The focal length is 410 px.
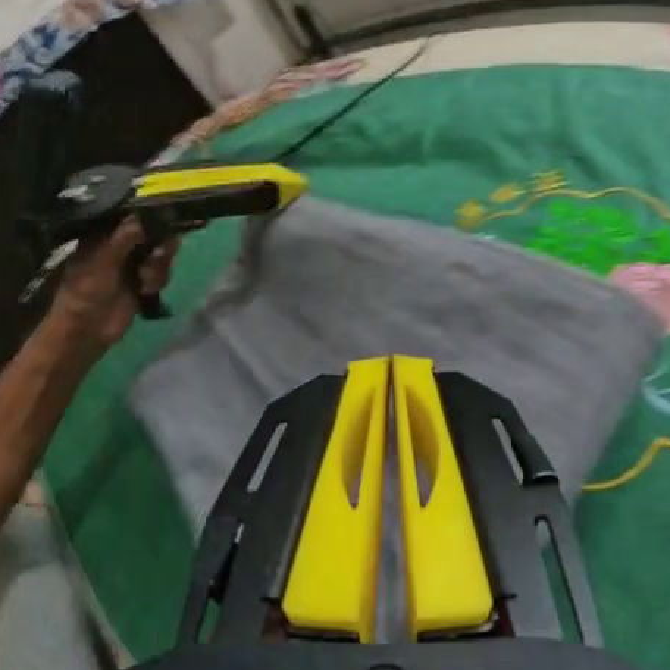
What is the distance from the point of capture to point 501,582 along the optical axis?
0.186ft

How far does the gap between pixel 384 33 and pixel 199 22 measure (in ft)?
2.018

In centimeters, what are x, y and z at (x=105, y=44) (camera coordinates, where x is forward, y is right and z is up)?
(90.9, -66.1, 79.8)

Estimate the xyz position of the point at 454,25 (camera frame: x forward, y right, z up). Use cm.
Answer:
(104.9, 32.9, 96.6)

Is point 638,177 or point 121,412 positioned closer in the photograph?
point 638,177

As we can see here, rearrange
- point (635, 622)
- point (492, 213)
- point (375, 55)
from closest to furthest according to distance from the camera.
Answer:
point (635, 622) → point (492, 213) → point (375, 55)

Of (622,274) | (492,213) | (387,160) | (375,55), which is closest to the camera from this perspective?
(622,274)

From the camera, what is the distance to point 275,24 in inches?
53.11

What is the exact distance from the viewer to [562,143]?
0.348 m

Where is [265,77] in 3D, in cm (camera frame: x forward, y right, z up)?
(139.5, -28.7, 96.0)

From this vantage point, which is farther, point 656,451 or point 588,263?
point 588,263

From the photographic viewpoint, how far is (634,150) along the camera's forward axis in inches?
11.73

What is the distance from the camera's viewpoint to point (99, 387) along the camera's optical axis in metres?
0.532

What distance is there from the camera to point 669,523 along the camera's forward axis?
16.1 centimetres

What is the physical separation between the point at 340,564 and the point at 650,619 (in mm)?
208

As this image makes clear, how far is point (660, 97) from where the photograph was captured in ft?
1.009

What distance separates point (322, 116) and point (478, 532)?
685 mm

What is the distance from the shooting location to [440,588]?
58mm

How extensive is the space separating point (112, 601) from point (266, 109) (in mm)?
861

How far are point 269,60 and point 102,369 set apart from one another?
4.456 ft

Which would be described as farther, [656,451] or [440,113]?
[440,113]

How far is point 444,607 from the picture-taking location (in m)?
0.055

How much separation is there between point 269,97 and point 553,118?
67.5cm
